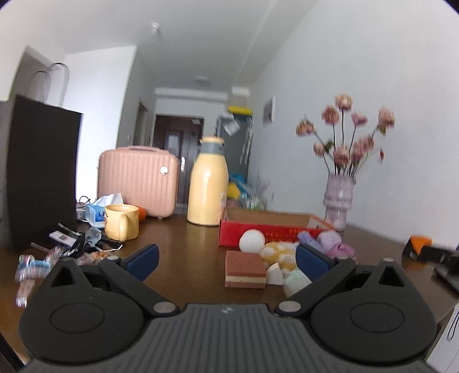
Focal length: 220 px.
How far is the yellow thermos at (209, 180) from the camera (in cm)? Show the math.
Physical span: about 13.8 cm
Opposite edges: (190, 178), (228, 183)
Span in pixels = sqrt((228 - 190)^2 + (183 - 178)^2) = 38 px
Distance = focal length * physical span / span in pixels = 220 * 13.8 / 38 = 79.9 cm
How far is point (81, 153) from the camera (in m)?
2.518
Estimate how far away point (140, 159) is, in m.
0.697
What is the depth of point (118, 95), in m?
2.522
